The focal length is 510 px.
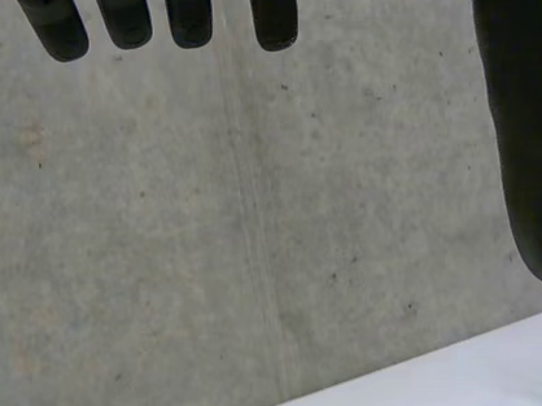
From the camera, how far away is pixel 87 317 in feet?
2.07

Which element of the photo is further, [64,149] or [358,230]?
[358,230]

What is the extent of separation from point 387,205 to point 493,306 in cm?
25.6

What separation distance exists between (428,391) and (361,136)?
1.169 ft

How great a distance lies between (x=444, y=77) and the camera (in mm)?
777

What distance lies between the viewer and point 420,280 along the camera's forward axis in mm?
771

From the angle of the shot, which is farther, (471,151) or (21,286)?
(471,151)

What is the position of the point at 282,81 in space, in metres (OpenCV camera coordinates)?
(0.015, -0.168, 0.697)

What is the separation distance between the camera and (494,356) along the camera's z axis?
0.72 metres

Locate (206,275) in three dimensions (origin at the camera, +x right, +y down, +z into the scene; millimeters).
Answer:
(-84, 95, 673)

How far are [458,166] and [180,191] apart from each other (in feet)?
1.41

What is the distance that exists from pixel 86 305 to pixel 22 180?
6.60 inches

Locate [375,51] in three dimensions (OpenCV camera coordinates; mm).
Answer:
(153, -223, 738)

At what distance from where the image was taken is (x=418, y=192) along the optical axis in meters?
0.77

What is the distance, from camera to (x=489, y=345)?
75.8cm

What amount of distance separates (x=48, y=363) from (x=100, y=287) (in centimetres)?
10.7

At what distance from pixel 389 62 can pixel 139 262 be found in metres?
0.46

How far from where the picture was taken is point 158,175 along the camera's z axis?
0.65m

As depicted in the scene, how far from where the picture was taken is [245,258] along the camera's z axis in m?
0.69

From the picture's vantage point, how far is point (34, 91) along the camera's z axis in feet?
1.99
